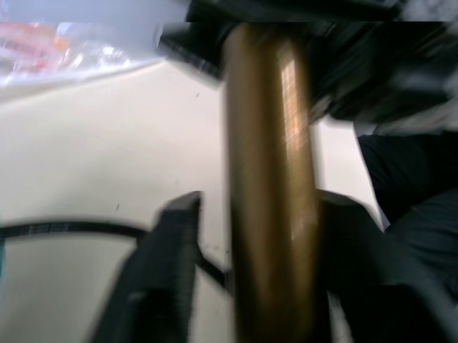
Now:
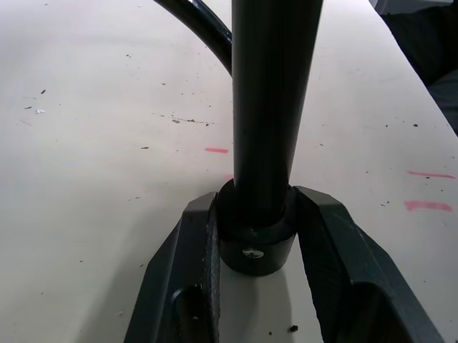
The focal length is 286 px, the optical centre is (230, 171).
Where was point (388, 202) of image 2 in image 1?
out of view
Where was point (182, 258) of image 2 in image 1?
on the gripper
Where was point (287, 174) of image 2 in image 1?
on the gripper
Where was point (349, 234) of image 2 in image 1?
on the gripper
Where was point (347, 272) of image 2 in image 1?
on the gripper
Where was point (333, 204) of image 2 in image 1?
on the gripper
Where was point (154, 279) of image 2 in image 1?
on the gripper
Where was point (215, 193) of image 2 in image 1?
on the gripper
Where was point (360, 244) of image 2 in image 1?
on the gripper
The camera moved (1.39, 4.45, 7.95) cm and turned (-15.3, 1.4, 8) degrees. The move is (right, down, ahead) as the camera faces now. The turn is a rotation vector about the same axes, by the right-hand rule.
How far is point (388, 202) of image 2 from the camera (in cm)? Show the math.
Match in image 1: out of view, so can't triangulate
Estimated depth ~ 12.2 cm
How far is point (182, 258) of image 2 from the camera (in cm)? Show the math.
Match in image 1: it moves with the camera, so can't triangulate
Estimated depth ~ 6.4 cm
